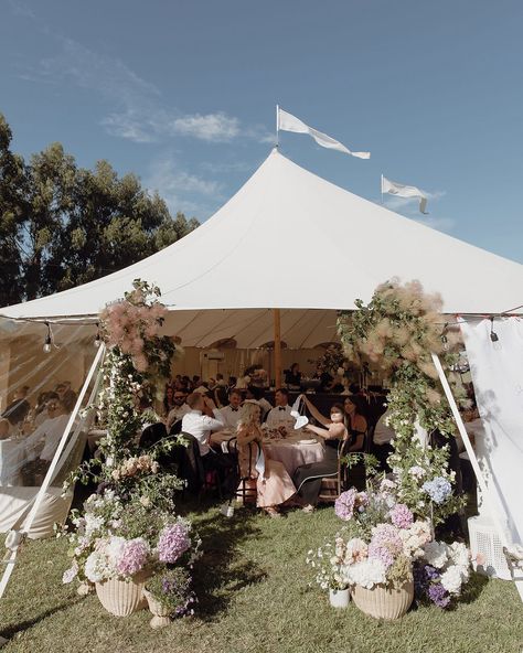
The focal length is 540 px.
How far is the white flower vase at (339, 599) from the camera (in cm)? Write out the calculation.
Edge pixels: (328, 599), (350, 599)
Actual span ≈ 14.5 cm
Apparent span = 350 - 328 = 22 px
Distance from the camera = focal length * actual span / apparent span = 540 * 14.5 / 22 = 355.9 cm
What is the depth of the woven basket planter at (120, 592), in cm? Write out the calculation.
Edge pixels: (96, 594), (145, 594)
Actual span ≈ 31.1 cm
Apparent span = 145 - 96 = 49 px
Distance from the camera = focal length * actual span / apparent span = 540 * 31.1 / 49 = 342.7 cm
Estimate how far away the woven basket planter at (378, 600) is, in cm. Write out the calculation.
Edge pixels: (352, 600), (414, 595)
Actual span ≈ 38.6 cm
Apparent span = sqrt((414 - 352)^2 + (600 - 595)^2) = 62 px
Distance from the camera = focal length * actual span / apparent span = 540 * 38.6 / 62 = 336.2 cm
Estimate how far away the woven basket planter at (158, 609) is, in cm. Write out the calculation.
Edge pixels: (146, 589), (153, 629)
Actual span ≈ 24.8 cm
Apparent span = sqrt((153 - 146)^2 + (629 - 589)^2) = 41 px
Distance from the camera = focal length * actual span / apparent span = 540 * 24.8 / 41 = 326.6 cm
